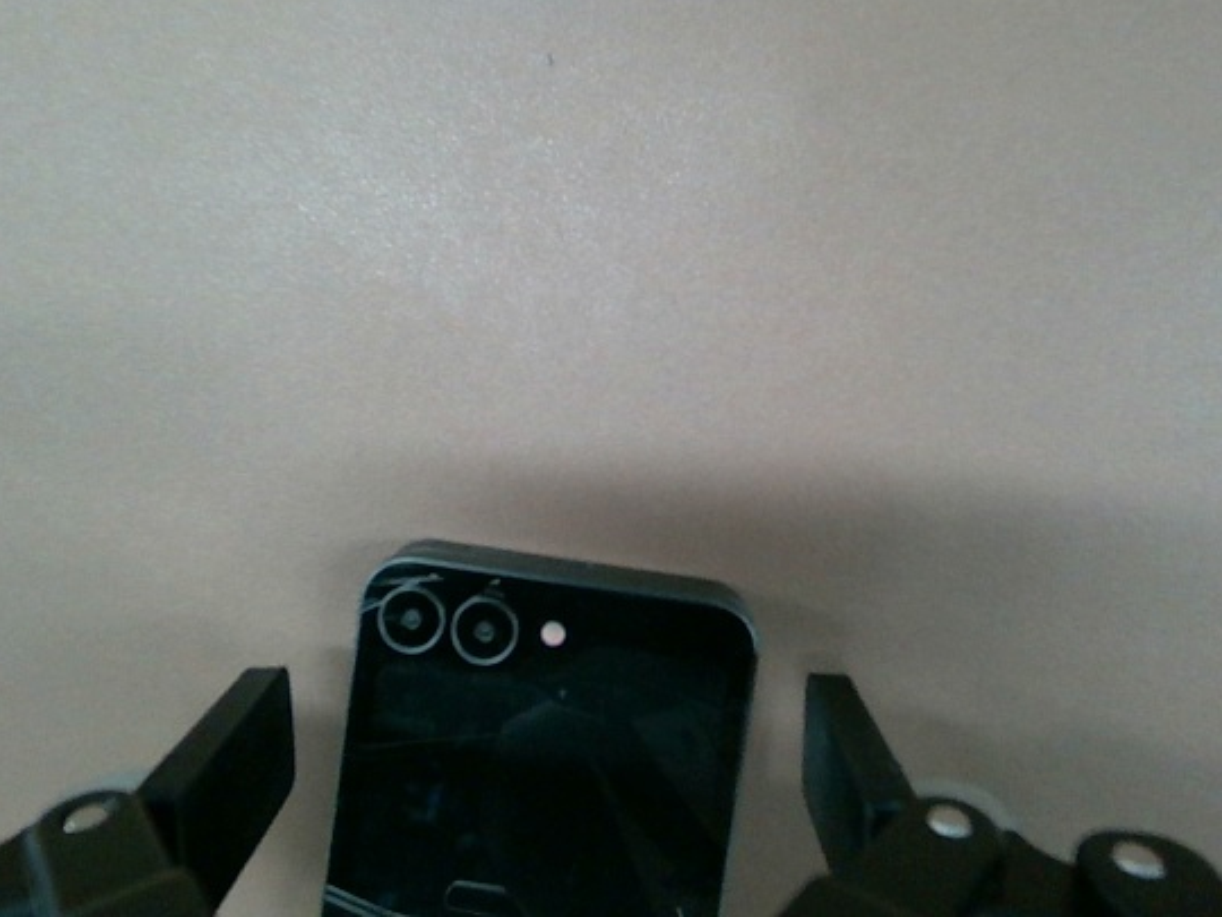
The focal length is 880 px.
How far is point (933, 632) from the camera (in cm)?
16.5
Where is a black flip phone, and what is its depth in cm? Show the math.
Location: (551, 707)
Edges: (346, 724), (736, 774)
Apparent size = √((736 − 346)² + (774 − 724)²) = 393 px
True size ≈ 7.0 cm
Distance from the camera = focal length × true size / apparent size = 880 × 7.0 / 393 = 15.7 cm
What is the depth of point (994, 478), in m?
0.16
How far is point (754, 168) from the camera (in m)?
0.17
